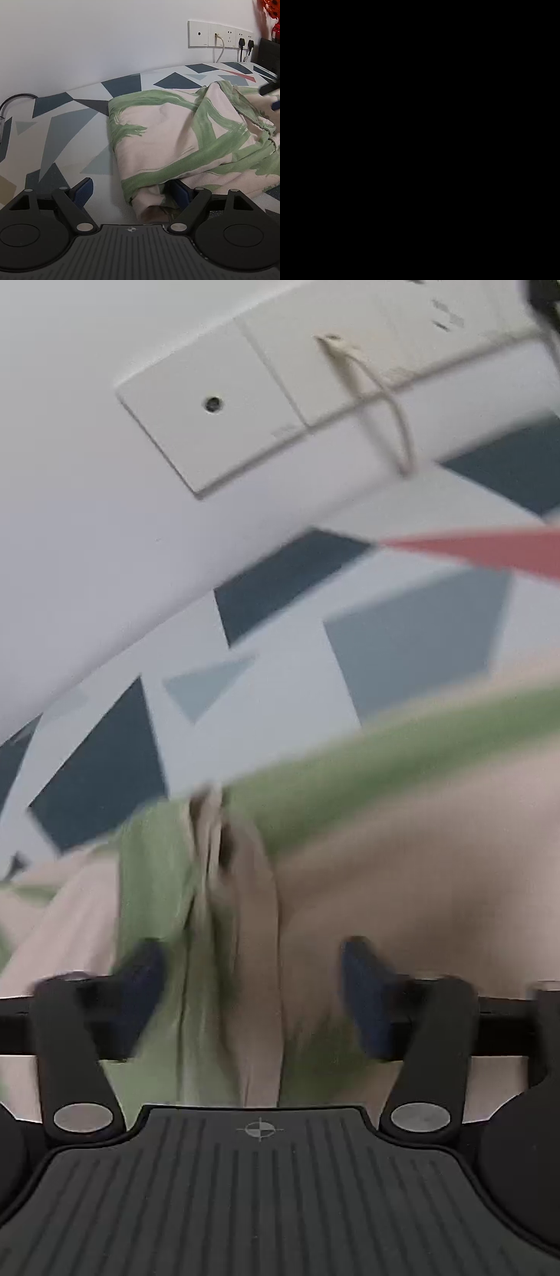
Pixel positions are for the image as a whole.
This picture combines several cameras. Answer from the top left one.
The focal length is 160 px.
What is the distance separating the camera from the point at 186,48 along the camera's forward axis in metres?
0.437

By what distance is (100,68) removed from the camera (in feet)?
1.265

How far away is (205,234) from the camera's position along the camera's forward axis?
5.2cm

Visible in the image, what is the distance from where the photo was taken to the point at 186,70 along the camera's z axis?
1.420ft

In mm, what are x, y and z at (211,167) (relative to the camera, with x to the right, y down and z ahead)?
(67, 26, 138)

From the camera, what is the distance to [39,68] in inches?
12.39

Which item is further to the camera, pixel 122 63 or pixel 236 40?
pixel 236 40

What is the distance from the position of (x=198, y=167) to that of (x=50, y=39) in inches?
15.87

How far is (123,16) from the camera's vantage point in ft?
1.041

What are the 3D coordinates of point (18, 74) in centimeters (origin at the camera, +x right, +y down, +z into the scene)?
(-30.5, -16.8, 29.6)

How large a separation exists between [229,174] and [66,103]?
34.2 centimetres

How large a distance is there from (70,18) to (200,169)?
1.326ft

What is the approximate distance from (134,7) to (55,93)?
31.3cm

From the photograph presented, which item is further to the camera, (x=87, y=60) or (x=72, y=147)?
(x=87, y=60)

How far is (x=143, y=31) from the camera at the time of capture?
1.189 ft

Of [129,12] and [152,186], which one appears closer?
[152,186]

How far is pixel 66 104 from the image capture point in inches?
12.93
